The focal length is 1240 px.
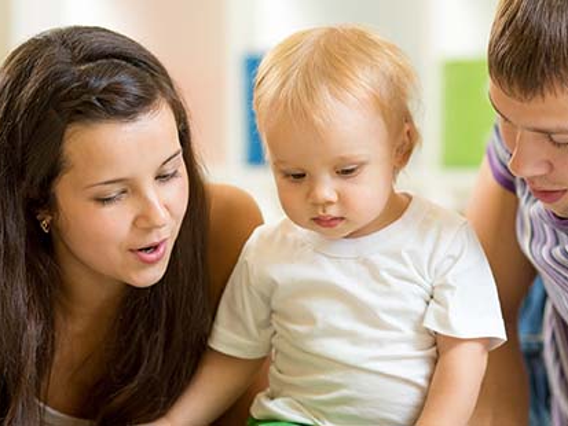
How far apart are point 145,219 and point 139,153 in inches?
2.9

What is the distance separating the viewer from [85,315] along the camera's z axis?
1.57 metres

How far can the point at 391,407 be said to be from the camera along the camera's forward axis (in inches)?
55.6

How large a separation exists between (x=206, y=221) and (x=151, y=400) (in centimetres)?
23

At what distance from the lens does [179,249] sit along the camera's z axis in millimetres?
1514

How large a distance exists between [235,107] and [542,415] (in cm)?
101

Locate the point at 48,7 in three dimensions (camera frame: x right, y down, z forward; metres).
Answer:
(-0.50, -0.44, 2.66)

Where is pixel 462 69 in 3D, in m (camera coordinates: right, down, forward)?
(0.35, -0.28, 2.42)

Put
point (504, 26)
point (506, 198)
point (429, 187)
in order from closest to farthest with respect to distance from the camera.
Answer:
1. point (504, 26)
2. point (506, 198)
3. point (429, 187)

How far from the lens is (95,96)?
4.41 feet

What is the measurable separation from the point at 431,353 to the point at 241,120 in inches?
50.0

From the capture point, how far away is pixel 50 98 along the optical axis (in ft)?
4.41

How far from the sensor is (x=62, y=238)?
1.46 meters

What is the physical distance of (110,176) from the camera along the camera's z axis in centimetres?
134

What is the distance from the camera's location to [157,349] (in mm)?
1521

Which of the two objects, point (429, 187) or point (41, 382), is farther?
point (429, 187)

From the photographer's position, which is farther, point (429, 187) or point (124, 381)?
point (429, 187)

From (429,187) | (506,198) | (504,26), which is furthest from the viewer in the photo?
(429,187)

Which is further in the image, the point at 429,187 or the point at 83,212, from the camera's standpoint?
the point at 429,187

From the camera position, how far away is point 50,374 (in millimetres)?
1537

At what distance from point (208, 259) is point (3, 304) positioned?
0.97 ft

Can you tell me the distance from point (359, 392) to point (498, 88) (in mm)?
378

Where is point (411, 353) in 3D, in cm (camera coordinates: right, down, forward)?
(15, 16, 140)
